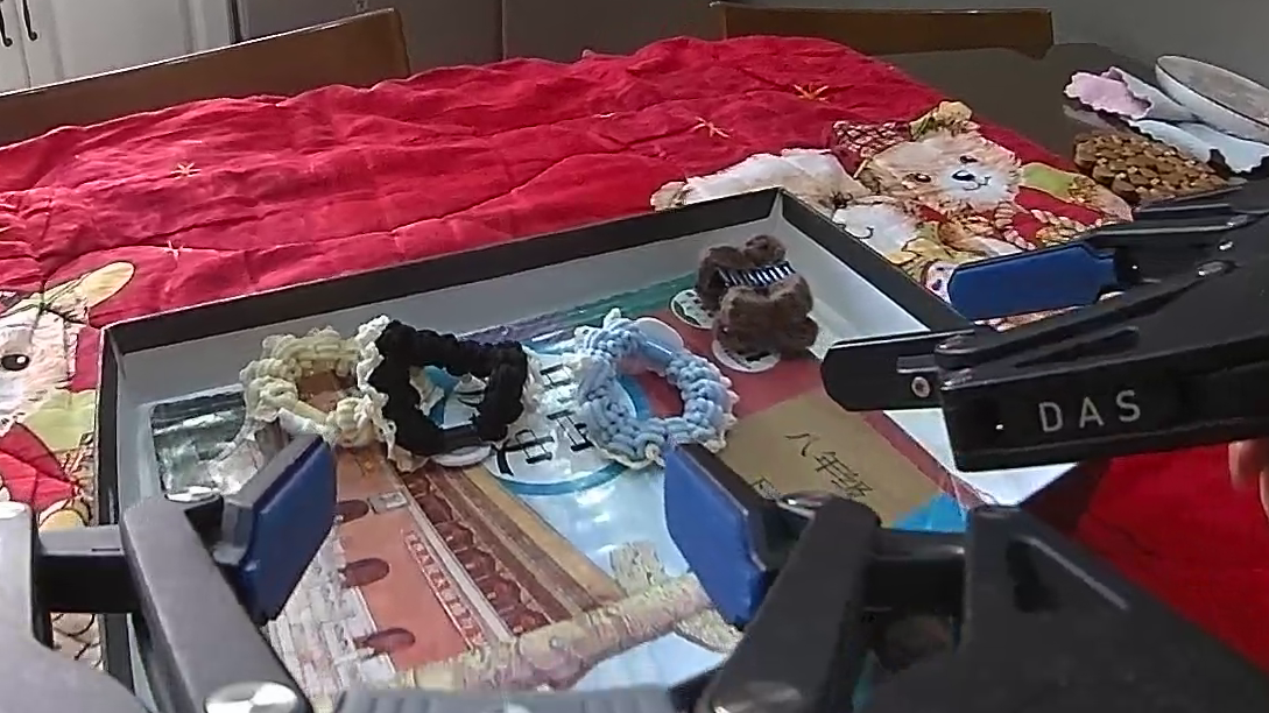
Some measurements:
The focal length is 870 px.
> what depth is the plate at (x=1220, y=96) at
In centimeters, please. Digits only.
64.4
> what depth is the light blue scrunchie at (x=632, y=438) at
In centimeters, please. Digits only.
29.7
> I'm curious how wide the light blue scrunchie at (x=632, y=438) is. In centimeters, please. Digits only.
5.9
